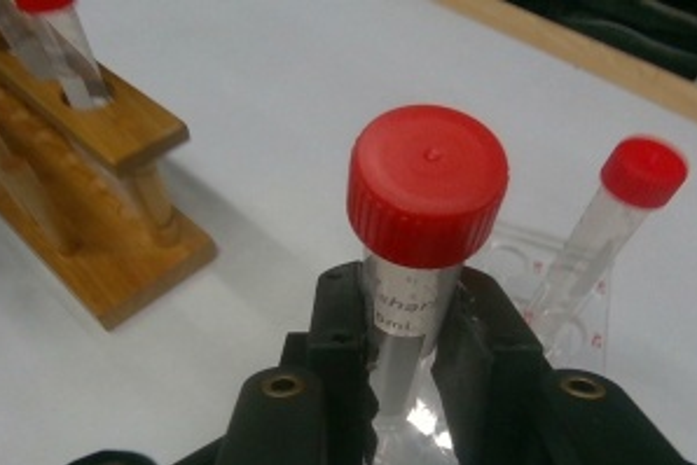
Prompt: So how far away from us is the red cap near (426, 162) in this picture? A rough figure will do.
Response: The camera is 0.05 meters from the red cap near (426, 162).

